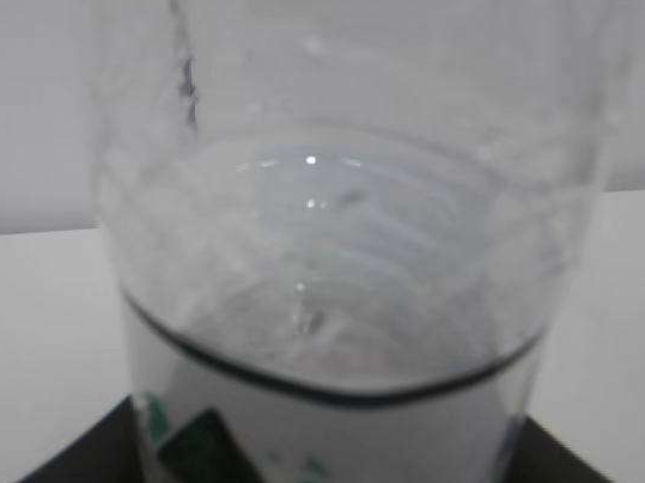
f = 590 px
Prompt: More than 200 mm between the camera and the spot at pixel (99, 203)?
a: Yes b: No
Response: a

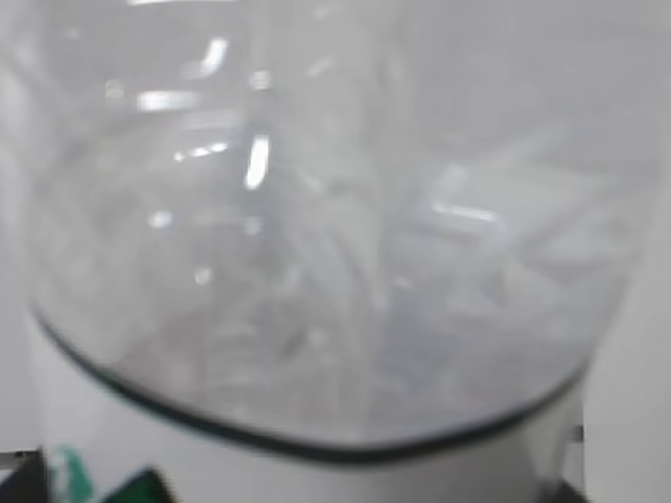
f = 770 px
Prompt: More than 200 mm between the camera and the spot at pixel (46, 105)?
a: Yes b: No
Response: a

